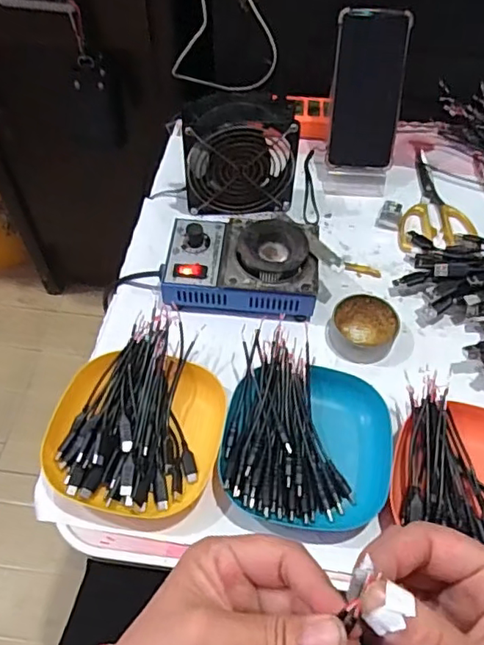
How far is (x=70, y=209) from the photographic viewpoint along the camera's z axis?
3.467ft

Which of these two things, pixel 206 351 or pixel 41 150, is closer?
pixel 206 351

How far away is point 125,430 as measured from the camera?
18.38 inches

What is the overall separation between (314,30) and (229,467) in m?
0.516

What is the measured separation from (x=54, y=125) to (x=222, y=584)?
83.5 centimetres

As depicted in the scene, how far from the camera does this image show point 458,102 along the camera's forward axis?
714mm

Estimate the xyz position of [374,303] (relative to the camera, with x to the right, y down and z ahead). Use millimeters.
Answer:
(131, -19, 553)

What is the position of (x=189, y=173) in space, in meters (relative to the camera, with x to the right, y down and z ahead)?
(-0.056, -0.160, 0.606)

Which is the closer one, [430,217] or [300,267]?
[300,267]

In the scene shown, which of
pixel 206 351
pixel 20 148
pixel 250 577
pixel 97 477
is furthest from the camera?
pixel 20 148

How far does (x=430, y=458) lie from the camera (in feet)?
1.489

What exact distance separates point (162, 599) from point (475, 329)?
1.394ft

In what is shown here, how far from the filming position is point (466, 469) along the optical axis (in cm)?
45.9

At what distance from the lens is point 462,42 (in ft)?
2.242

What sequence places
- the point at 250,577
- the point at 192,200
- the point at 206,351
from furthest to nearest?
the point at 192,200 > the point at 206,351 > the point at 250,577

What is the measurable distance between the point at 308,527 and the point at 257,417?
0.095m

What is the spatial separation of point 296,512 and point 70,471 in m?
0.183

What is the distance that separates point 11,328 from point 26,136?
42.1cm

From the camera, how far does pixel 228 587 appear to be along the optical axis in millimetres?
258

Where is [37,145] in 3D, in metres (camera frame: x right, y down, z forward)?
(-0.336, -0.291, 0.938)

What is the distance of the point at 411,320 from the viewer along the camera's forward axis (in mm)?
567

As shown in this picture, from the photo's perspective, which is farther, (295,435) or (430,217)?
(430,217)

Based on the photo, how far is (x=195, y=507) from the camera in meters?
0.452
